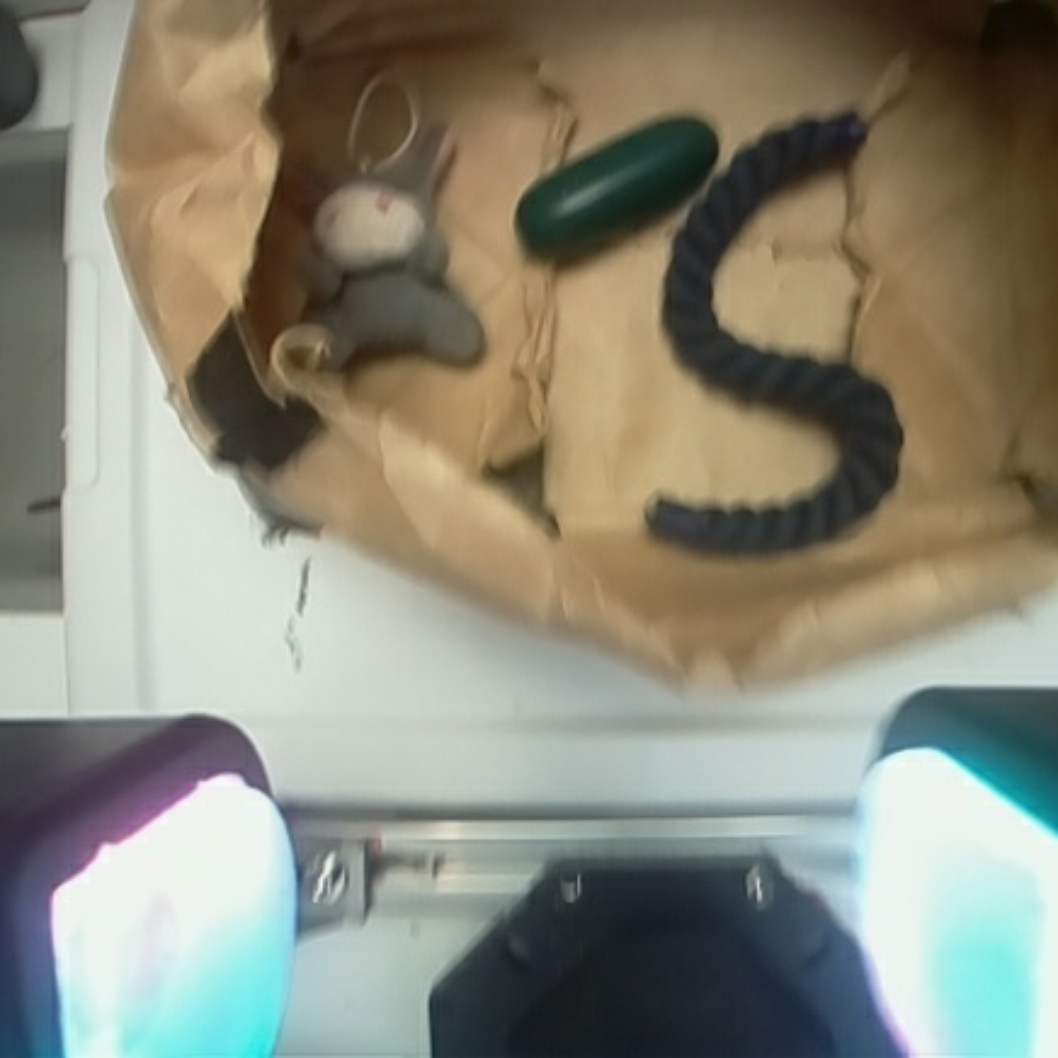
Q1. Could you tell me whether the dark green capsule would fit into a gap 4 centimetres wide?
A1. Yes.

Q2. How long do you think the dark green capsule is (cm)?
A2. Approx. 7.0 centimetres.

